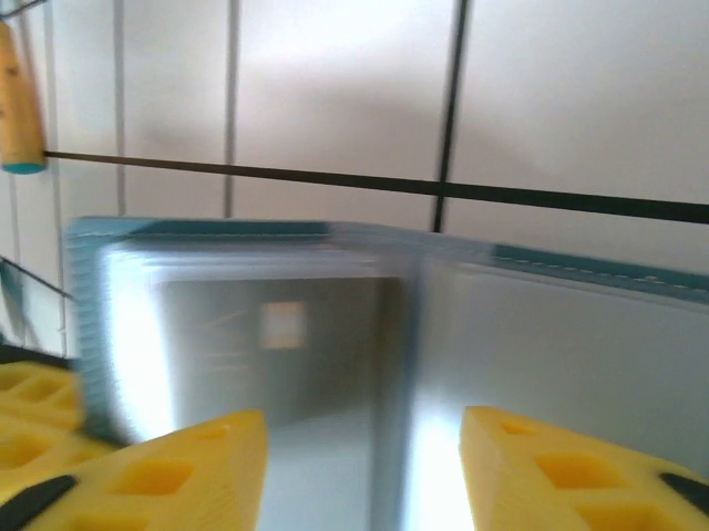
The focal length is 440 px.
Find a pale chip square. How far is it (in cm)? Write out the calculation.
Location: (277, 326)
Opposite edges: (283, 302), (283, 349)
Apparent size = 349 − 302 = 47 px
Physical size ≈ 1.1 cm
Distance = focal length × physical size / apparent size = 440 × 1.1 / 47 = 10.3 cm
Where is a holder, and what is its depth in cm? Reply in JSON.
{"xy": [576, 365], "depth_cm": 10.8}
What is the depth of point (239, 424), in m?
0.081
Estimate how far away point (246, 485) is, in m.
0.080
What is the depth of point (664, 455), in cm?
9.8
